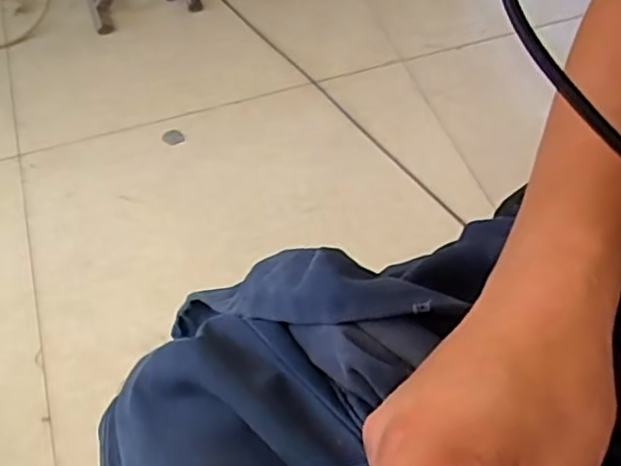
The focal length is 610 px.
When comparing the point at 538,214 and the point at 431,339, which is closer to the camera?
the point at 538,214

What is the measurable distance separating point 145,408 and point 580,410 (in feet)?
0.850

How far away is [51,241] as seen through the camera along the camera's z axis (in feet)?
3.419

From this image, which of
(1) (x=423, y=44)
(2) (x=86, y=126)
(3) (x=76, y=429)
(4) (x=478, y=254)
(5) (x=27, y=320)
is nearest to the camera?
(4) (x=478, y=254)

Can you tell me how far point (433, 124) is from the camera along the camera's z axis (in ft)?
4.039

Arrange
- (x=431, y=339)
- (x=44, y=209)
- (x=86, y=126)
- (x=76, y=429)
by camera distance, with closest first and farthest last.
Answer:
1. (x=431, y=339)
2. (x=76, y=429)
3. (x=44, y=209)
4. (x=86, y=126)

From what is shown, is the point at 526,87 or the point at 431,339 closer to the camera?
the point at 431,339

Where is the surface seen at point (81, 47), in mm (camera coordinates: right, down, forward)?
(-520, -421, 1320)

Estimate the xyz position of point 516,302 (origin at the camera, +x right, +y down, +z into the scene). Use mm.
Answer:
(75, 26, 234)

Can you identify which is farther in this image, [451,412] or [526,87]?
[526,87]

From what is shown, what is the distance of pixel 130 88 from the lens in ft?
4.127

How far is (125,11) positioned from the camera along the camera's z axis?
1.400m

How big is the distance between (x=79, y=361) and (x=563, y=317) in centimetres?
85.1

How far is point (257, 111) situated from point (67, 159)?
39.3 cm

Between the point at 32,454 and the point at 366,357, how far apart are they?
737 millimetres

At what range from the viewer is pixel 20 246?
1.026 metres

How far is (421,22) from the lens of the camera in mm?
1409

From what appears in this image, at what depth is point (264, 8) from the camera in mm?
1409

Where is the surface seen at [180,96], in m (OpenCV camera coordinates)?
(-0.271, -0.281, 1.226)

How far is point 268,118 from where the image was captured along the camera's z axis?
48.05 inches

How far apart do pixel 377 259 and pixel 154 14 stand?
2.661 ft

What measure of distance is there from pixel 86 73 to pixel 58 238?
1.402 feet

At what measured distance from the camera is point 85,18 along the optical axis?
137.2 cm
